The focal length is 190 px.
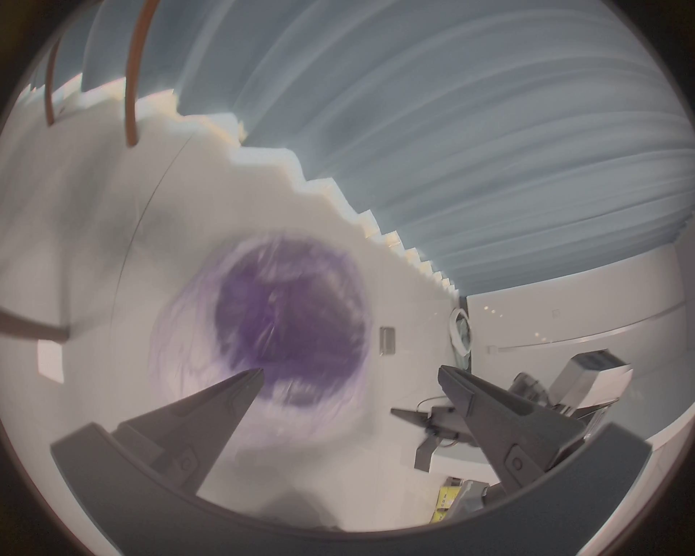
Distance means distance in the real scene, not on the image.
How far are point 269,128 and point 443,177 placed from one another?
512mm

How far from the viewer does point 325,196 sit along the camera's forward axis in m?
0.648

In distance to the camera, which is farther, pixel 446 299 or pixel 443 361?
pixel 446 299

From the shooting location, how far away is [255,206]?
43.8cm

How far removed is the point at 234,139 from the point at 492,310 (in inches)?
82.67

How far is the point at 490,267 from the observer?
1.043 m

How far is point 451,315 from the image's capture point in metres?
1.398

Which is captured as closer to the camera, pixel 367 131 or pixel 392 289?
pixel 367 131

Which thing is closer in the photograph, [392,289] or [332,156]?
[332,156]

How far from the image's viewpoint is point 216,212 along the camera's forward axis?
359 millimetres

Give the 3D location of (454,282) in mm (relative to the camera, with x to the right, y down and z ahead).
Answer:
(820, 31, 1340)

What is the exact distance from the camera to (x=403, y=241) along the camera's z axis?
0.889m

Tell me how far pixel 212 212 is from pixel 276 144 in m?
0.280

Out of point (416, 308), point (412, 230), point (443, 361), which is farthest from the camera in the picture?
point (443, 361)

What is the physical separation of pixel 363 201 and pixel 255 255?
20.63 inches

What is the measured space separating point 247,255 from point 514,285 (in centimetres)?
187.9

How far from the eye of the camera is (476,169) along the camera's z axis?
1.491 feet

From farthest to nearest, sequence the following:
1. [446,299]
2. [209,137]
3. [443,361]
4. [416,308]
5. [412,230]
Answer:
[446,299] > [443,361] > [416,308] > [412,230] > [209,137]

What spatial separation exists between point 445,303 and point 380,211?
1010 millimetres

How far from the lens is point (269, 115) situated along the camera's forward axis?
330mm

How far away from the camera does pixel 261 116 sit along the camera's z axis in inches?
12.58

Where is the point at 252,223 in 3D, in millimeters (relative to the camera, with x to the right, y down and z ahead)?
(-238, -135, 425)

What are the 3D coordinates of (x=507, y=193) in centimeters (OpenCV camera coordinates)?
(55.1, -29.4, 49.9)
